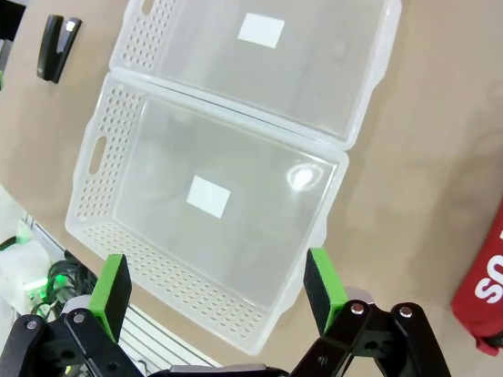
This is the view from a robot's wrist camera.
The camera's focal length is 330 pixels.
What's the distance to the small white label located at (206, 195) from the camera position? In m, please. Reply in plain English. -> Relative to the camera, the small white label located at (206, 195) sits at a depth of 0.386 metres.
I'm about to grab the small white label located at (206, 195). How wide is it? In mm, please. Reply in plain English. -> Side to side, the width of the small white label located at (206, 195) is about 47 millimetres.
